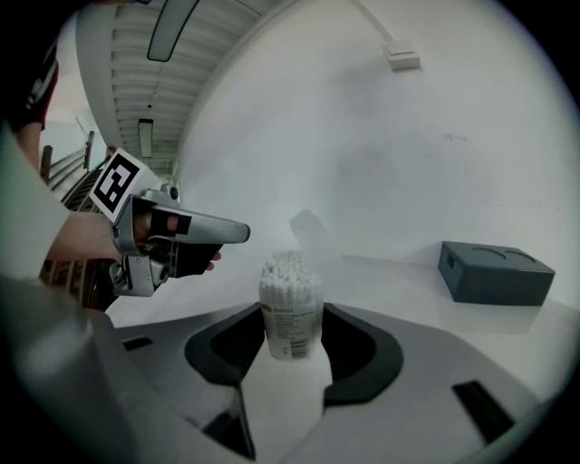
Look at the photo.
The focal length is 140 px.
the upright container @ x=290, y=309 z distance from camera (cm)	7.8
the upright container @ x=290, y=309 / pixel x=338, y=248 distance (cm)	37.4
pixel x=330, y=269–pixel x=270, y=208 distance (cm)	36.3
